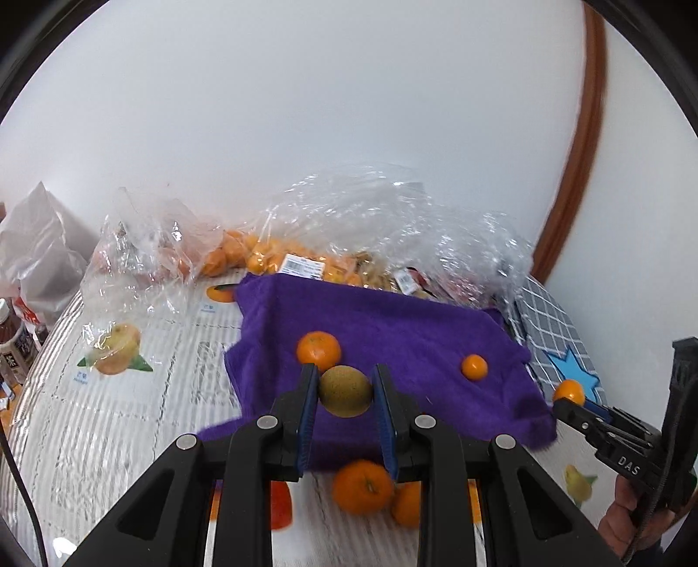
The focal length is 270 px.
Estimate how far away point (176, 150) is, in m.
0.316
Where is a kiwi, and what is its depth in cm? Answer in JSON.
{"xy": [346, 391], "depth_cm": 10.9}
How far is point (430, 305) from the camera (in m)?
0.367
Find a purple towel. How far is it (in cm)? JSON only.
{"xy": [393, 323], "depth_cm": 35.3}
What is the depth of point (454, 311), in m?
0.375
